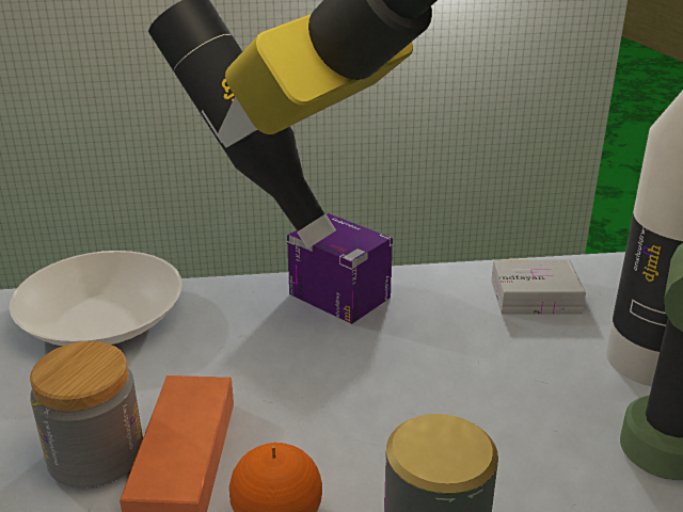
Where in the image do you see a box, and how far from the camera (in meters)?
[342,270], 0.837 meters

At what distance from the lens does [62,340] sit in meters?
0.775

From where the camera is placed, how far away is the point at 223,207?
50.93 inches

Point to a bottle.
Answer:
[677, 198]

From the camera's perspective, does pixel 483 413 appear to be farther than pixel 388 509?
Yes

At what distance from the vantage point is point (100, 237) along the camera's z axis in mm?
1295

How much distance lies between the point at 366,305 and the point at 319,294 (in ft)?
0.169

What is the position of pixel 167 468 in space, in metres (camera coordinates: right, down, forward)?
(-0.135, 0.165, 0.633)

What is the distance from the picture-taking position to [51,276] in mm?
893

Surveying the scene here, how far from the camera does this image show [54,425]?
0.622 m

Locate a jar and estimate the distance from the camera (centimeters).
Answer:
(85, 413), 62.0 centimeters

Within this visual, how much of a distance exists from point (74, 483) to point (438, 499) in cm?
30.6

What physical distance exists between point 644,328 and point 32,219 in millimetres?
923

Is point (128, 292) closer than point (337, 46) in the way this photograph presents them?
No

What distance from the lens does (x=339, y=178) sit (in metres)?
1.292

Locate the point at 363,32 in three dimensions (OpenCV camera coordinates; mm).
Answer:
(15, -151, 554)

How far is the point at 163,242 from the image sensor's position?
1.313 meters

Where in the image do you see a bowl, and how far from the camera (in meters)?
[96, 298], 0.898 meters

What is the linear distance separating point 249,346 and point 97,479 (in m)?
0.222

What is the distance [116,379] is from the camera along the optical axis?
631mm

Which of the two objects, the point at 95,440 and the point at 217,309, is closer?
the point at 95,440
